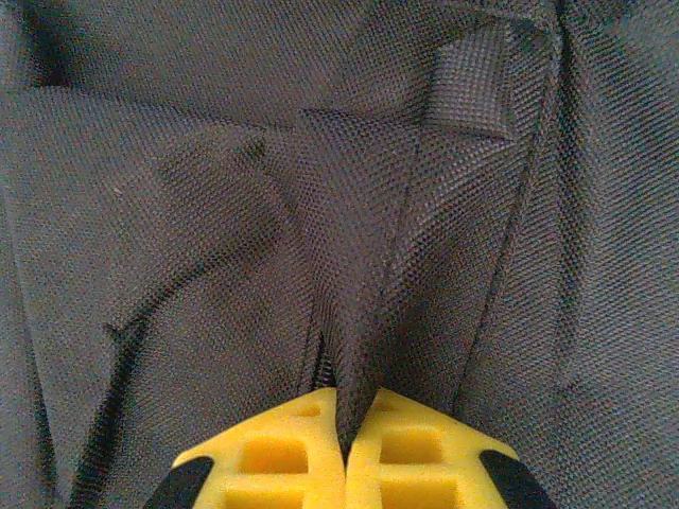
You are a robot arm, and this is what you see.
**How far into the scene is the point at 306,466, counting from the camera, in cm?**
7

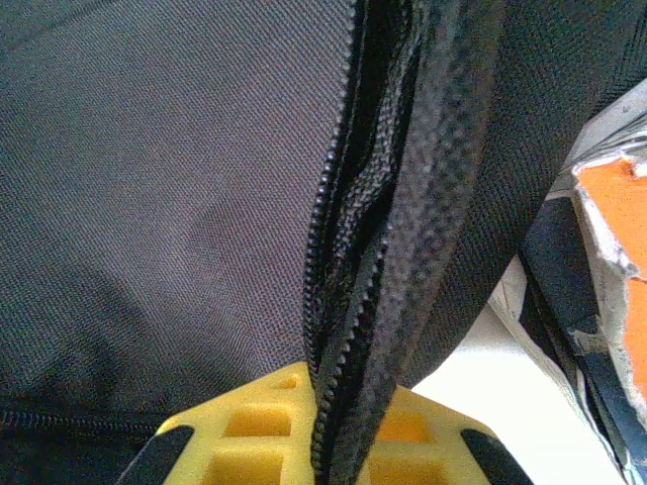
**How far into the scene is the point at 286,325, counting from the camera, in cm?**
12

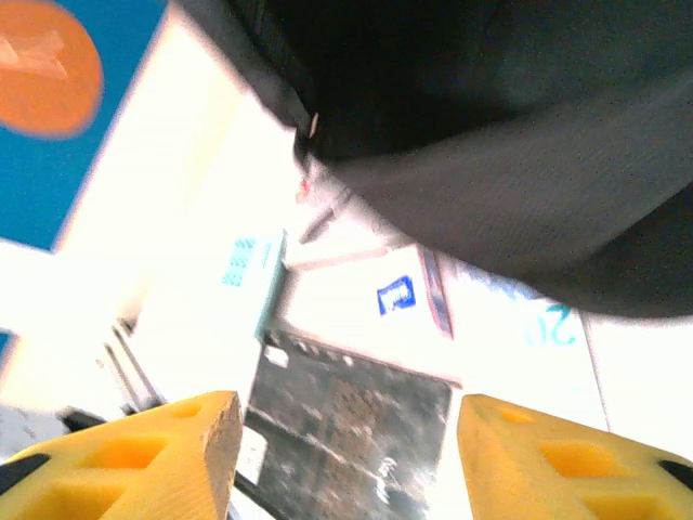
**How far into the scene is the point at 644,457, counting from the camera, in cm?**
6

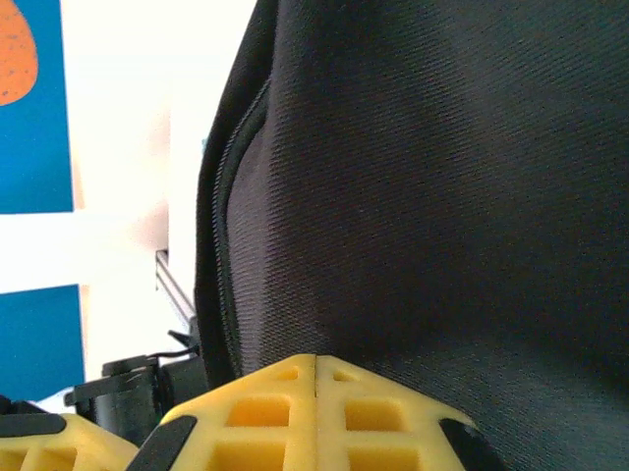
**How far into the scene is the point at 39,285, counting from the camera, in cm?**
60

